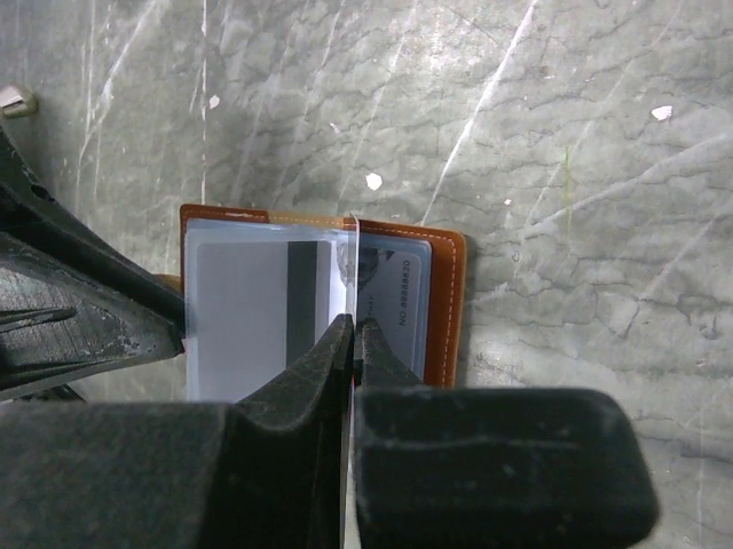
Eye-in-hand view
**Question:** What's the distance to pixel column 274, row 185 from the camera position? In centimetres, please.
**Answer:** 21.4 cm

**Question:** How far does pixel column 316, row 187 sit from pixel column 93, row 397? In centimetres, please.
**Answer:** 33.0 cm

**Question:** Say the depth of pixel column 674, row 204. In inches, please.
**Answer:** 4.8 in

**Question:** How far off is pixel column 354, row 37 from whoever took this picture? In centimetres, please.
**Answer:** 17.6 cm

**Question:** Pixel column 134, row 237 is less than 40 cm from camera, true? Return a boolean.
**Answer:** true

